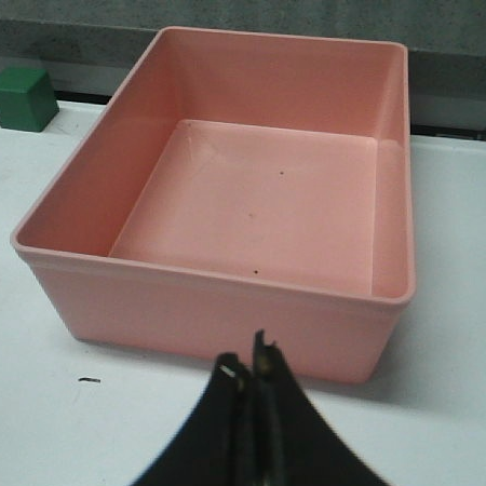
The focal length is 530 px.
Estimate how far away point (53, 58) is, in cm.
59.2
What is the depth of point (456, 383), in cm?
36.5
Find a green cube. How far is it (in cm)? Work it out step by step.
Location: (22, 94)
Edges: (12, 67), (33, 131)
Size in pixels = sqrt((33 - 12)^2 + (131 - 67)^2) = 67 px
Physical size ≈ 7.1 cm
Depth = focal length * physical size / size in pixels = 530 * 7.1 / 67 = 56.2 cm
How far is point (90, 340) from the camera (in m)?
0.392
